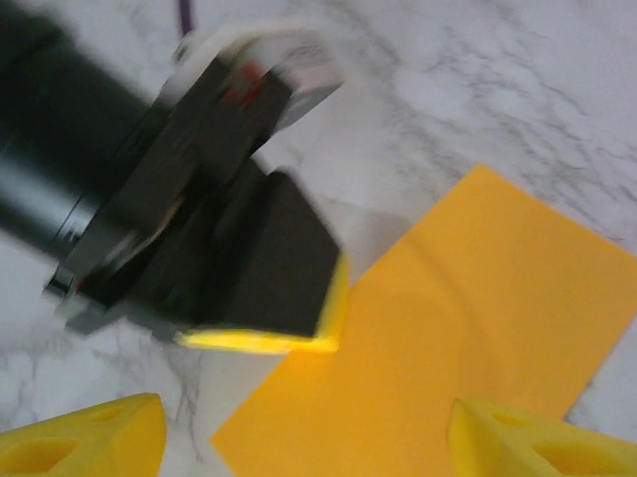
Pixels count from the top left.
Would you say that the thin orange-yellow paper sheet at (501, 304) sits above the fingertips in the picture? yes
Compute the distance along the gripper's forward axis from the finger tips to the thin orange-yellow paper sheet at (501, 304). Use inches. 3.9
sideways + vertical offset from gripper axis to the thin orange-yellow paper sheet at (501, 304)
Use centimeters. 9.0 to the right and 2.9 down
